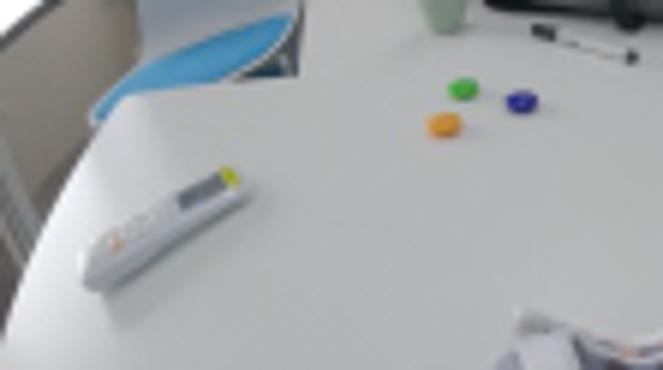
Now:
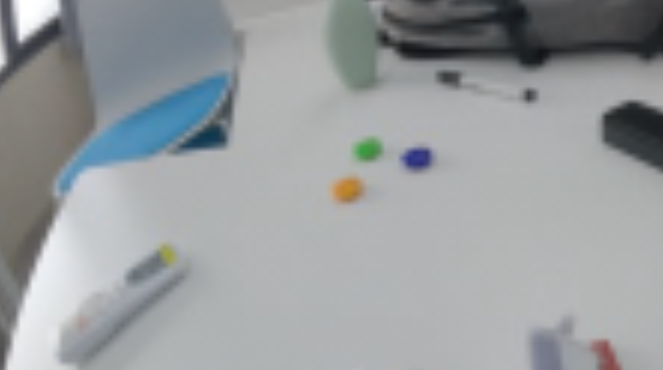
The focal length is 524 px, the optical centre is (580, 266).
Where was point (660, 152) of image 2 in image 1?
out of view
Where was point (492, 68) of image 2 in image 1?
[589, 28]
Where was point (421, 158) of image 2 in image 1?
[524, 102]
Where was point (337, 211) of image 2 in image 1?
[429, 148]
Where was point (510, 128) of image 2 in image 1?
[615, 85]
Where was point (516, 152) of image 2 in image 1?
[623, 109]
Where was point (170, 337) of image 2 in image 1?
[225, 265]
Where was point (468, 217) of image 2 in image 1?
[580, 167]
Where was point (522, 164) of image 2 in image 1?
[631, 121]
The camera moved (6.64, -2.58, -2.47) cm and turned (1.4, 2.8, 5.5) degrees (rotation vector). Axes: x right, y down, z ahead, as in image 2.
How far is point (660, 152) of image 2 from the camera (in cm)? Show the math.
Same point in image 1: out of view, so can't triangulate
Estimated depth ≈ 46.5 cm
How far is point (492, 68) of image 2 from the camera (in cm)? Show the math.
Same point in image 1: (589, 28)
Lens distortion: too large to triangulate
Estimated depth ≈ 66.1 cm
